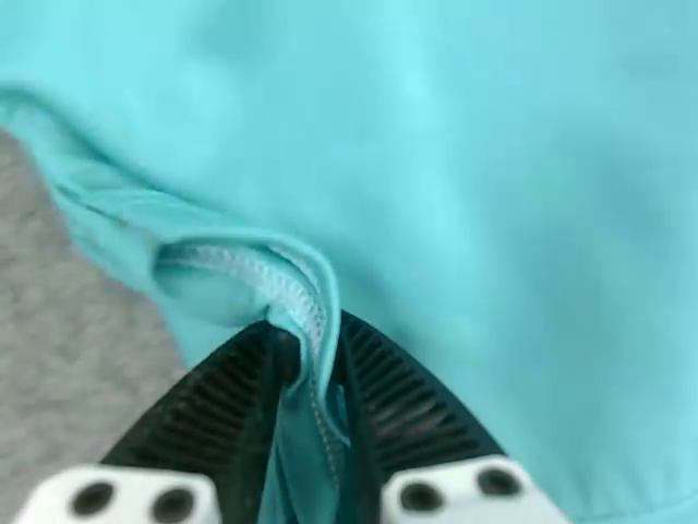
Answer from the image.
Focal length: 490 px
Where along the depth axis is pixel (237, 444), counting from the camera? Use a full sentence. The distance from the camera to pixel (237, 444) comes out to 0.087 meters.
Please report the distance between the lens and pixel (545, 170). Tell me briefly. The distance from the camera to pixel (545, 170) is 0.119 meters.
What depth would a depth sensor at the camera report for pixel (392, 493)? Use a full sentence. Relative to the camera, pixel (392, 493) sits at a depth of 0.075 meters.
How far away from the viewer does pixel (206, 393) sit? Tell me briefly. Pixel (206, 393) has a depth from the camera of 0.097 meters.
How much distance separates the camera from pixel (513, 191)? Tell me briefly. The image puts pixel (513, 191) at a depth of 0.121 meters.
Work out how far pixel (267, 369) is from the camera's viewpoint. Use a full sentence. From where the picture was taken, pixel (267, 369) is about 0.105 meters away.
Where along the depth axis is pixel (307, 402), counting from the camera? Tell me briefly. The scene depth at pixel (307, 402) is 0.123 meters.
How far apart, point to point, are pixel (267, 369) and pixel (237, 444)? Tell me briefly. Between pixel (267, 369) and pixel (237, 444), the distance is 0.020 meters.
